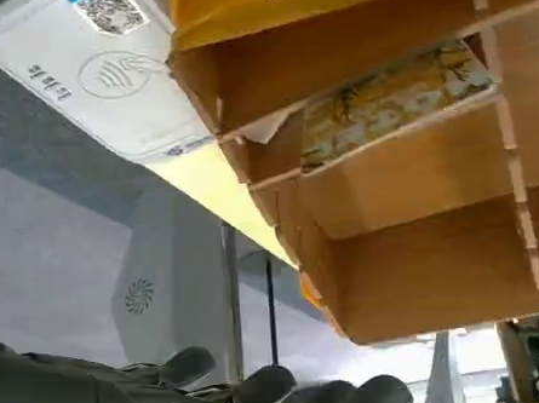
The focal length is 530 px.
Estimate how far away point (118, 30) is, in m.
0.215
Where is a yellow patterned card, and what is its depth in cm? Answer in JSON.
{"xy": [394, 90], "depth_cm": 15.5}
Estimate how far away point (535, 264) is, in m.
0.221
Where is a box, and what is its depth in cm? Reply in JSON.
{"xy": [102, 78], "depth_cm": 24.0}
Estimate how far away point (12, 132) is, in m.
1.436
